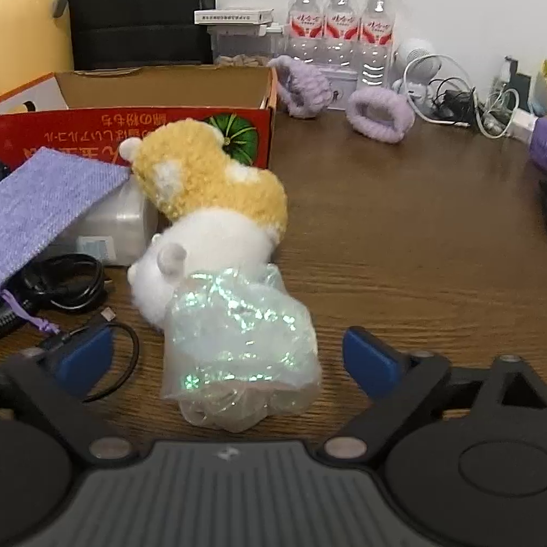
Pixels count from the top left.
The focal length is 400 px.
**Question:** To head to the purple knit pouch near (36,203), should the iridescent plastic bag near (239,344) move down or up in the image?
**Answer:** up

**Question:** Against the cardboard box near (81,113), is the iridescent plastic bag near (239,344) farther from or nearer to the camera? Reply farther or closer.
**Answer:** closer

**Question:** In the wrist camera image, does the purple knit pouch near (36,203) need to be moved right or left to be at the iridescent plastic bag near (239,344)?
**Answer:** right

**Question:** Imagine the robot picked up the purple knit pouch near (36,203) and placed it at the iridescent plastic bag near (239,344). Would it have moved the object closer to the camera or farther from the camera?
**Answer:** closer

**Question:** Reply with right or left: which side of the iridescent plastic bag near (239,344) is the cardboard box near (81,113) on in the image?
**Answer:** left

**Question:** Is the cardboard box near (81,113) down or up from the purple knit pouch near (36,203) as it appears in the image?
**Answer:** up

